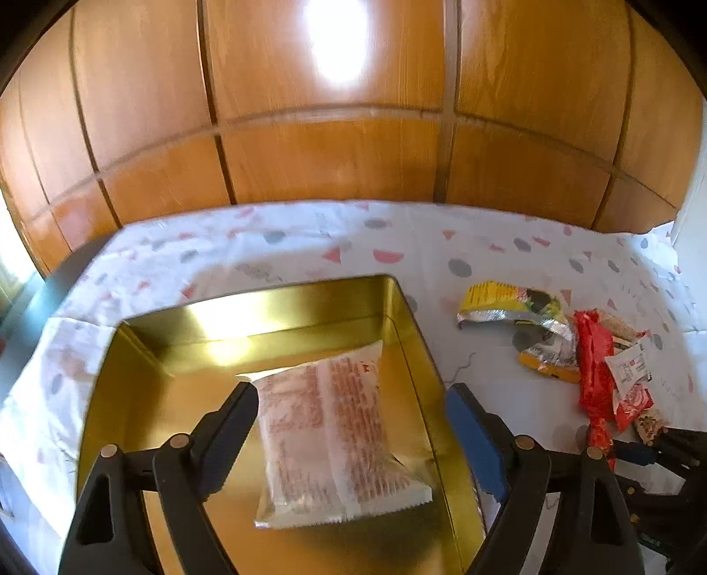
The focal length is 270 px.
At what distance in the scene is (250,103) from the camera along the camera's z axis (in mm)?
346

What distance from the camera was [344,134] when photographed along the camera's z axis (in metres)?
0.385

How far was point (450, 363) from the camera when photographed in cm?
21.5

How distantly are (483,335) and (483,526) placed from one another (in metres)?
0.179

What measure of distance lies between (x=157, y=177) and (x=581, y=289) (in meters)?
0.779

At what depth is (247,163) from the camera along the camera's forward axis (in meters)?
0.422

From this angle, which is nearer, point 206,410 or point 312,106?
point 206,410

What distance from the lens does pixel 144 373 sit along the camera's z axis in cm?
20.9

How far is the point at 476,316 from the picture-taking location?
9.40 inches

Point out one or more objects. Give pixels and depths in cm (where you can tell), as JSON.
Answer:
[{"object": "clear pastry packet", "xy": [335, 438]}, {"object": "gold-lined box", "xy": [145, 381], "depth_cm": 20.3}]

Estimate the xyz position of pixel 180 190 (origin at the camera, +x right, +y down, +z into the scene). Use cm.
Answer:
(-34.9, -20.5, 45.2)

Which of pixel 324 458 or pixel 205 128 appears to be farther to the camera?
pixel 205 128

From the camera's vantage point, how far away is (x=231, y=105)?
13.64 inches

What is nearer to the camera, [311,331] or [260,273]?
[311,331]

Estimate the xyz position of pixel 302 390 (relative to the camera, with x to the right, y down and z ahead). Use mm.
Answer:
(-29, 58, 145)

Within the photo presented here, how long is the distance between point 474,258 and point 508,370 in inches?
6.29

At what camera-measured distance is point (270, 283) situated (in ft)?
0.955

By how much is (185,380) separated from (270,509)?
15.3 cm
